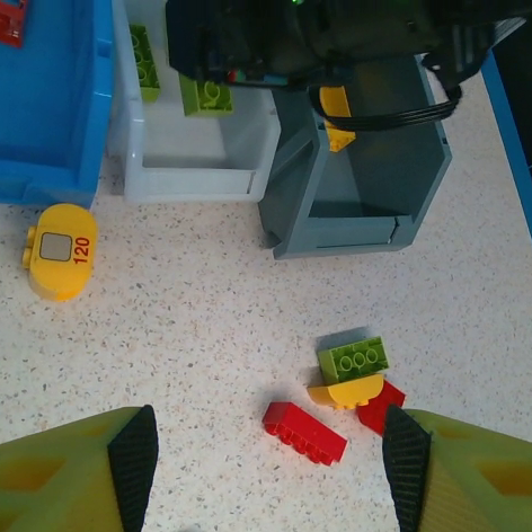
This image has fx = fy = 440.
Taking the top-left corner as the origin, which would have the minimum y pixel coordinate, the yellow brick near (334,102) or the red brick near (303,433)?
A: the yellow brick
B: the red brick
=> A
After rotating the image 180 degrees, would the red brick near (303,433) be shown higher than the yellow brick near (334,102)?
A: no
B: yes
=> B
